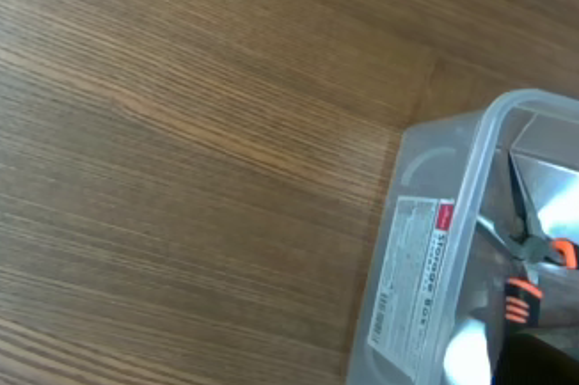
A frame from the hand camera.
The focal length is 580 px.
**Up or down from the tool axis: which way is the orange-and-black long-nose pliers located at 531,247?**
down

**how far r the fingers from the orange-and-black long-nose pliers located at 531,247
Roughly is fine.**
0.30 metres

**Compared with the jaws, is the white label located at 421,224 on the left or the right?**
right

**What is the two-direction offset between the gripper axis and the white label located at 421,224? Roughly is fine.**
0.09 metres right, 0.08 metres down

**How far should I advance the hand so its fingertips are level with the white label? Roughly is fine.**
0.16 metres

